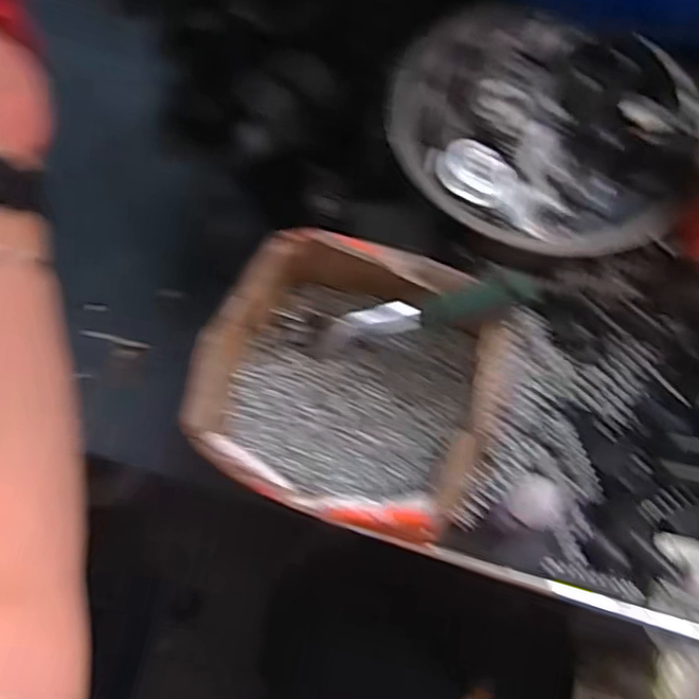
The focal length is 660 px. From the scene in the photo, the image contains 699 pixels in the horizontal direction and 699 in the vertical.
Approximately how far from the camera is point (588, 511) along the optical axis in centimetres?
39.5

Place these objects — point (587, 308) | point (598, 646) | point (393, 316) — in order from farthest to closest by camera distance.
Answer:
point (598, 646)
point (587, 308)
point (393, 316)

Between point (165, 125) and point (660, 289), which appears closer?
point (660, 289)

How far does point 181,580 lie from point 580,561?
729 millimetres

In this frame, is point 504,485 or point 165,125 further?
point 165,125

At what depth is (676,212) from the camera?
16.07 inches

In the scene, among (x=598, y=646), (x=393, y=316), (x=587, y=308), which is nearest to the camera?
(x=393, y=316)

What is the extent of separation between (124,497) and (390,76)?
0.561 metres

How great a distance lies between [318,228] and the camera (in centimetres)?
39.3

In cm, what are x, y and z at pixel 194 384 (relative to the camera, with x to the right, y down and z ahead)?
(-8.3, 2.0, 35.6)

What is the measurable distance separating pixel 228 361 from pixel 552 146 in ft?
0.818

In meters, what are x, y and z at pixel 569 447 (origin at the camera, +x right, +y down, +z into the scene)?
(0.132, 0.060, 0.395)

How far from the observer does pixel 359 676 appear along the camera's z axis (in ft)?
1.533

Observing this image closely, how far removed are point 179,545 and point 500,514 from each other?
707mm

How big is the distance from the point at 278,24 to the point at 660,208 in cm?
27.4

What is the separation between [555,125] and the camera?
1.488ft

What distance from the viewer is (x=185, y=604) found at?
3.106ft

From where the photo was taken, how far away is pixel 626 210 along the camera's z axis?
41.5cm

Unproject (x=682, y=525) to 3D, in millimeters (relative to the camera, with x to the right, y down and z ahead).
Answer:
(201, 107, 390)

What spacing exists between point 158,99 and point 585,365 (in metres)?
0.366

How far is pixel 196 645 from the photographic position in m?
0.928

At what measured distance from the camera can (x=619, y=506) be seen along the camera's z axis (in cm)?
39.0
